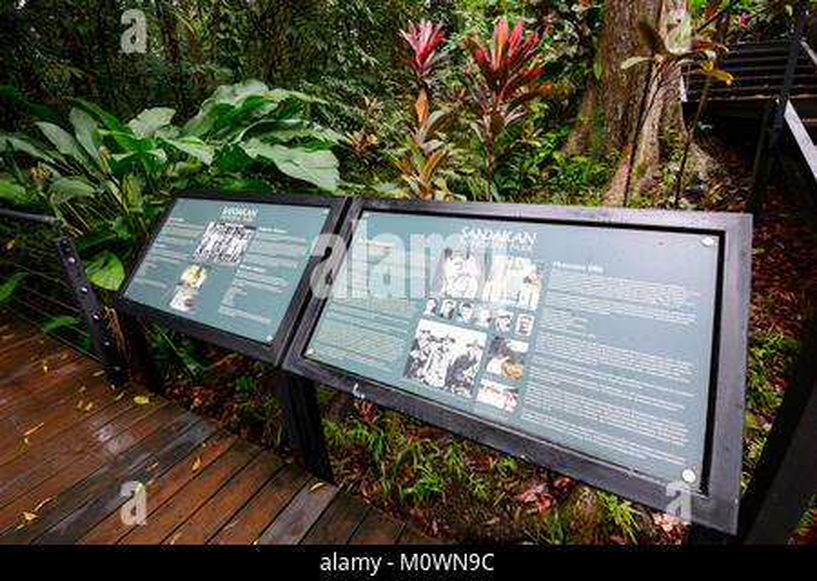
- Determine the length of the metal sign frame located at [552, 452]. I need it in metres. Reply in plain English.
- Probably 1.08 m.
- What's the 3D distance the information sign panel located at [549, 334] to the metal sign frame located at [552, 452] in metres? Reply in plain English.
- Looks like 0.31 m.
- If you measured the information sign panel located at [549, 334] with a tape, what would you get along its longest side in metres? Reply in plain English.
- 1.20 m or so.
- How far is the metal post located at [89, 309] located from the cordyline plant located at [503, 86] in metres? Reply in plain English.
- The distance is about 2.22 m.
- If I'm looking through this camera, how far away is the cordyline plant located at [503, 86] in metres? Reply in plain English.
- Maybe 2.15 m.
